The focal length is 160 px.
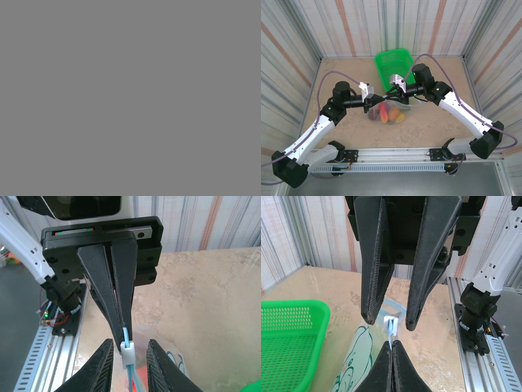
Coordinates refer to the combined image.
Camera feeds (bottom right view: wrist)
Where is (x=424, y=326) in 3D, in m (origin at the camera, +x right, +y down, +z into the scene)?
(0.110, 0.104, 0.503)

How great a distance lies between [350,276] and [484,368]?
603mm

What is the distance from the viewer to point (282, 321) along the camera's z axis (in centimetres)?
44.0

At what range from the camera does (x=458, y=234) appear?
0.403ft

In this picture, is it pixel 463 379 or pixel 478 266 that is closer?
pixel 463 379

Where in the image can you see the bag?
[357,359]

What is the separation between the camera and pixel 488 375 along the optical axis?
381 mm

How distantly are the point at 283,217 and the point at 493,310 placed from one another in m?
0.87

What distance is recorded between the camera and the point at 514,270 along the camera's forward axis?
2.229ft

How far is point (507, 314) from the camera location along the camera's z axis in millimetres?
561

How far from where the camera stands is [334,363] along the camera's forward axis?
15.39 inches

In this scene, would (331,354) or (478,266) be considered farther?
(478,266)

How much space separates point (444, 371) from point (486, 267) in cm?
27.4

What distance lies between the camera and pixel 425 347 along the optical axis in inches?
17.28

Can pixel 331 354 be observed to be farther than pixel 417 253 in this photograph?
Yes

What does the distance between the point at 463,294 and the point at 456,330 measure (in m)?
0.12

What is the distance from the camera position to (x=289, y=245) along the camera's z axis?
73.6 centimetres

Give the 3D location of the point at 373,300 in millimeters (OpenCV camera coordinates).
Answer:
(-10, 5, 101)
